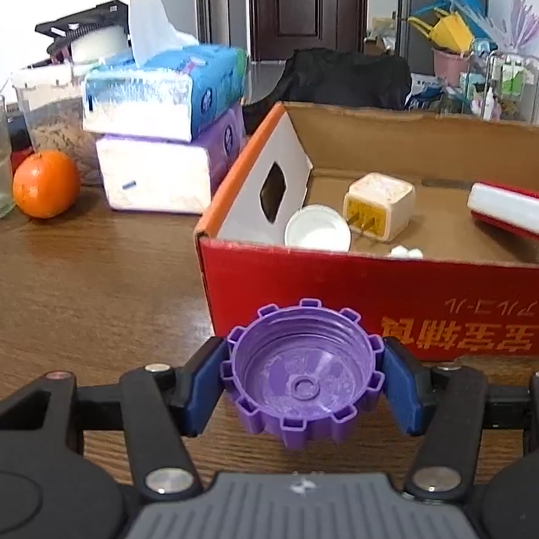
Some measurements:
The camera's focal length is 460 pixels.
To make the white lid as far from the camera as the purple cap at [304, 377], which way would the white lid need to move, toward the camera or away from the camera?
Answer:
toward the camera
If the yellow plug were knocked straight sideways toward the closer of the photo's left and right edges, which edge would it head for, left or right?
Answer:
right
